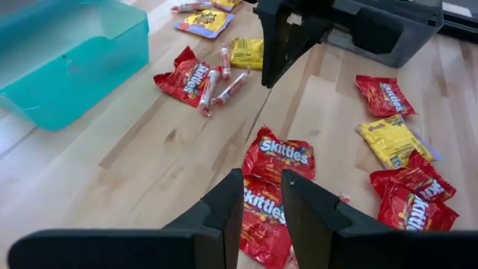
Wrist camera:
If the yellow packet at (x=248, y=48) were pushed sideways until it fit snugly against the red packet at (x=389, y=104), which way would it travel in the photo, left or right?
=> Right.
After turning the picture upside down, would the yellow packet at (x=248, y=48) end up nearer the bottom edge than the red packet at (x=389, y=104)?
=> Yes.
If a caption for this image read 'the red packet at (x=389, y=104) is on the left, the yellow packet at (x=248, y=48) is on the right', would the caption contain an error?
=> Yes.
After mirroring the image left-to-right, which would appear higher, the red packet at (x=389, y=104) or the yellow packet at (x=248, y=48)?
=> The yellow packet.
